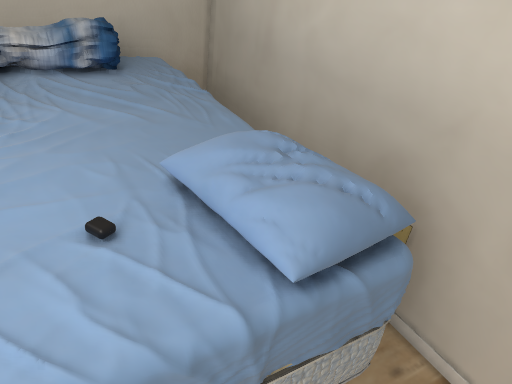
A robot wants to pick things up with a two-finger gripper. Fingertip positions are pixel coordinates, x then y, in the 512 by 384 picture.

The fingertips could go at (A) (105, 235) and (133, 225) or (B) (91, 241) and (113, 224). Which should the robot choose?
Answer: B

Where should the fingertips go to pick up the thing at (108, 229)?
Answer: [[86, 238], [117, 228]]

